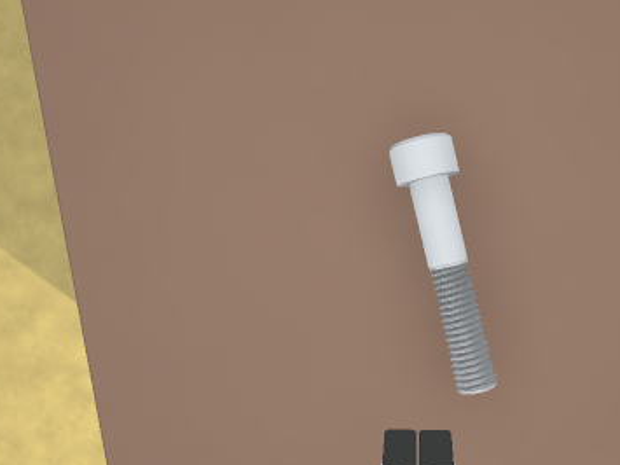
does the bolt at pixel column 446, row 252 exceed 490 mm in distance from the camera
a: Yes b: No

b

what depth is point column 556, row 334 at
a: 282 mm b: 177 mm c: 448 mm

a

What is the direct line distance between the bolt at pixel column 446, row 252 and point column 413, row 266?
a: 7 mm b: 14 mm c: 64 mm d: 30 mm

d

Is point column 9, row 172 nearer the camera than point column 413, row 266, or is it the reverse?
a: point column 9, row 172 b: point column 413, row 266

b

Give me the depth of point column 591, row 374.
a: 279 mm b: 112 mm c: 177 mm

a

From the camera, how far is point column 287, row 219?
a: 192 mm b: 487 mm c: 306 mm

c

From where the camera stands, is point column 530, row 140 or point column 32, row 32 closer?
a: point column 32, row 32 b: point column 530, row 140

b

